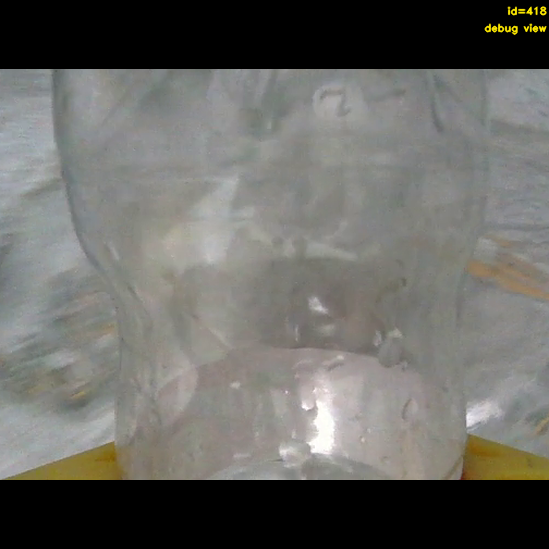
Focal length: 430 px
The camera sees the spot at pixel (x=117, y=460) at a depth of 76 mm.
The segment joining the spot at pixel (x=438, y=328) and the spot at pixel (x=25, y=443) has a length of 172 mm.
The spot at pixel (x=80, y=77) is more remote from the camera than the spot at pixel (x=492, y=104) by 26 mm.
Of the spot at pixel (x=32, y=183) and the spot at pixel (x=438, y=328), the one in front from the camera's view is the spot at pixel (x=438, y=328).
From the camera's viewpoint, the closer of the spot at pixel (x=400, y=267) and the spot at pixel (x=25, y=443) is the spot at pixel (x=400, y=267).
